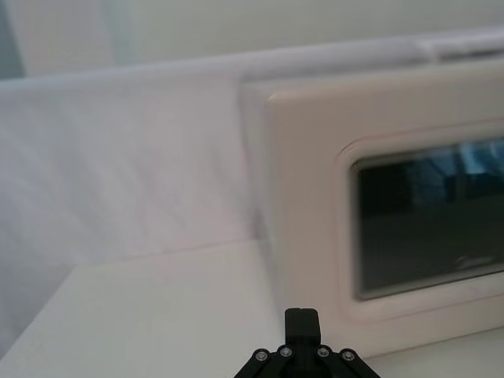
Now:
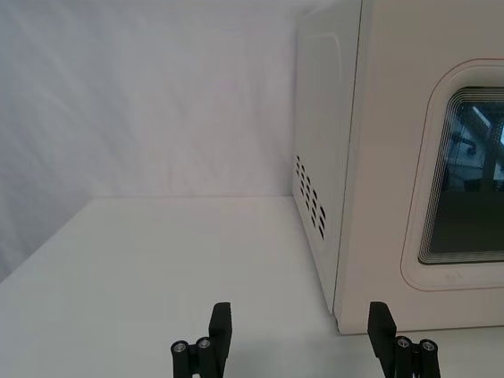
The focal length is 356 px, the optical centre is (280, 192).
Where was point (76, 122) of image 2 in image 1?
[51, 202]
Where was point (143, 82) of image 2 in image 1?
[109, 158]
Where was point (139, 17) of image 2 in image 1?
[98, 103]
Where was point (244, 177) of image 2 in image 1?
[214, 228]
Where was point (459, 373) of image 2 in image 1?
out of view
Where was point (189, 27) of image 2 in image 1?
[144, 105]
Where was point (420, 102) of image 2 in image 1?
[325, 176]
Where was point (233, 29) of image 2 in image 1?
[184, 100]
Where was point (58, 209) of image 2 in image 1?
[43, 284]
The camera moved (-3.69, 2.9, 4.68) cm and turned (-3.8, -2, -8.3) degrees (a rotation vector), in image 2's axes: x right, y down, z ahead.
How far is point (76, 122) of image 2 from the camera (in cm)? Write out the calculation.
Same point in image 1: (51, 202)
Lens distortion: small
Without the rotation = (51, 202) rotated by (3.8, 2, 8.3) degrees = (70, 147)
Disparity in y = 147 - 122 = 25 px
Pixels from centre = 147 - 192 = -45 px
Depth = (focal length · move down - pixels from centre · move ahead) / disparity = (356 · 2.9 - (-45) · 4.68) / 25 = (1032.4 - (-210.6)) / 25 = 1243 / 25 = 49.7 cm
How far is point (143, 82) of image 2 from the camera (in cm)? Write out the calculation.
Same point in image 1: (109, 158)
Lens distortion: small
Without the rotation = (109, 158) rotated by (3.8, 2, 8.3) degrees = (131, 111)
Disparity in y = 111 - 82 = 29 px
Pixels from centre = 111 - 192 = -81 px
Depth = (focal length · move down - pixels from centre · move ahead) / disparity = (356 · 2.9 - (-81) · 4.68) / 29 = (1032.4 - (-379.08)) / 29 = 1411.48 / 29 = 48.7 cm
